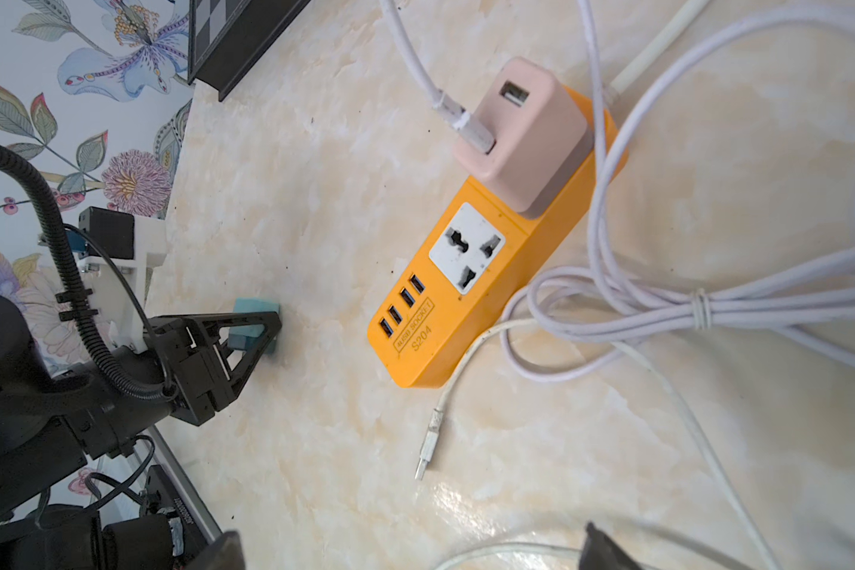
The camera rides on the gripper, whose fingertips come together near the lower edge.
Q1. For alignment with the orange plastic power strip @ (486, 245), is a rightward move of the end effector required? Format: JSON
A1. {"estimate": true}

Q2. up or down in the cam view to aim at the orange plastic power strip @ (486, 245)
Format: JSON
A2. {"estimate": "up"}

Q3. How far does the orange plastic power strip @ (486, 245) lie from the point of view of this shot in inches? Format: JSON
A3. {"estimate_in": 7.9}

